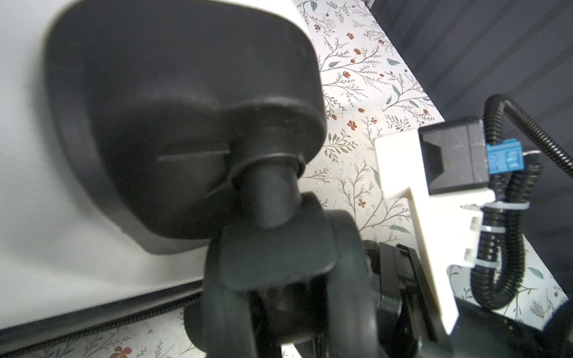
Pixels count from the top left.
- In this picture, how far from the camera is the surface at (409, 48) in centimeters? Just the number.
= 54.0
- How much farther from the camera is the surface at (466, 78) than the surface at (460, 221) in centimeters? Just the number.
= 33.9
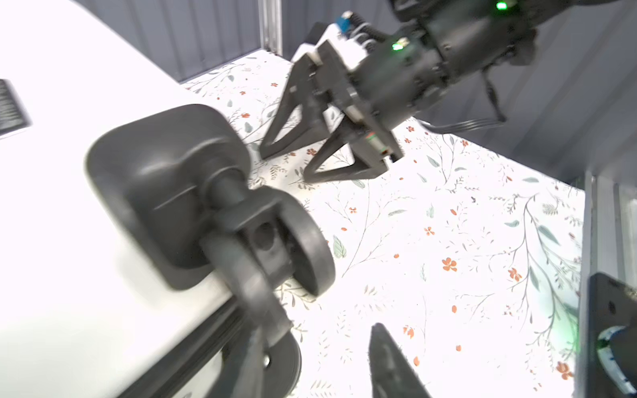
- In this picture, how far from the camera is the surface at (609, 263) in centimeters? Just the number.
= 35.4
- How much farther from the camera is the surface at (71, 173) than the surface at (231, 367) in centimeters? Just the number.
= 3.0
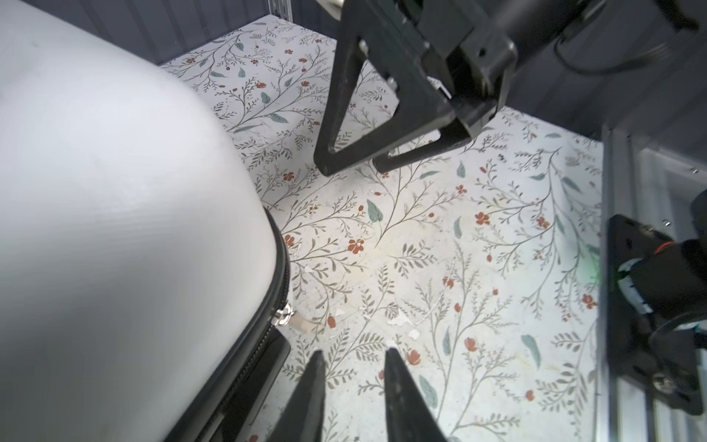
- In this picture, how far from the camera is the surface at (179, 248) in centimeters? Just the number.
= 7.0
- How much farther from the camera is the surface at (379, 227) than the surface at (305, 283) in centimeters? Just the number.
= 4.1
